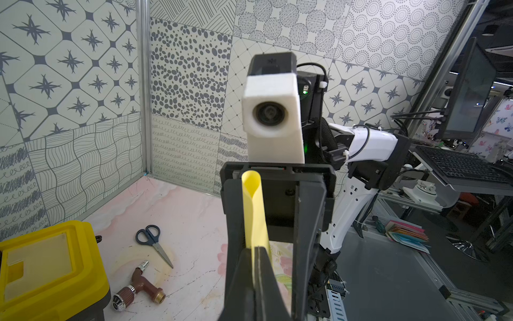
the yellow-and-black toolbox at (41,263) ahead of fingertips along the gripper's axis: 13 centimetres
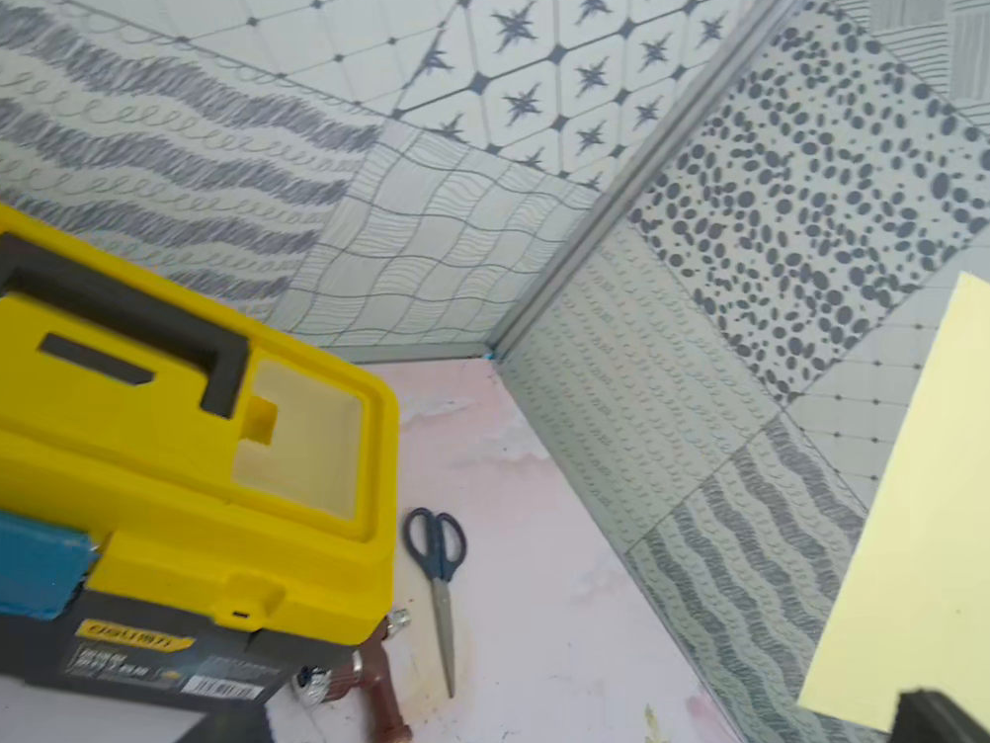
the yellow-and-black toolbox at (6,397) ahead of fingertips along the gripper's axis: 19 centimetres
